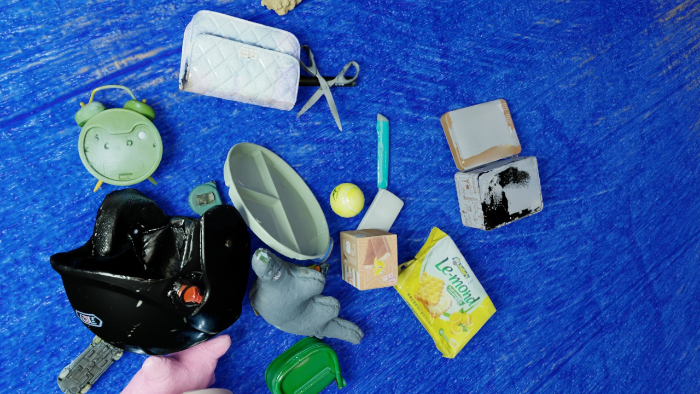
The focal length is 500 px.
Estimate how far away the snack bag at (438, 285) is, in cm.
104.7
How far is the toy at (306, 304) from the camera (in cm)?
85.6
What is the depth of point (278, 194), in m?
0.81
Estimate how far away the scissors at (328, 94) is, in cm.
92.4
